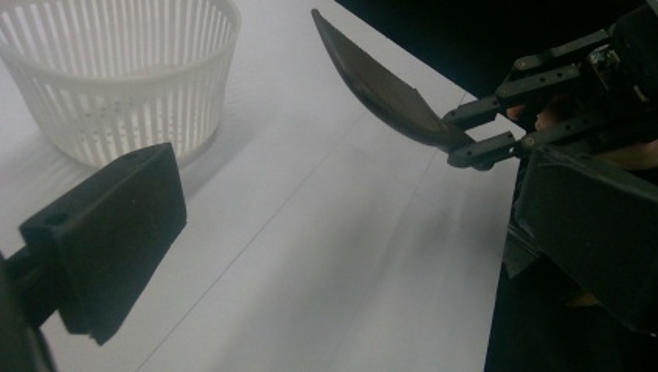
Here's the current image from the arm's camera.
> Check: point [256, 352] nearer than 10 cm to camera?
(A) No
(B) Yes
A
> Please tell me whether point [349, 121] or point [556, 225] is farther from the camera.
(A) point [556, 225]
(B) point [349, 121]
B
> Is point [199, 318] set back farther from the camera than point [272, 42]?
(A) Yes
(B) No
B
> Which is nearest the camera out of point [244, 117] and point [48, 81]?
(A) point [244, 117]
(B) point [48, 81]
B
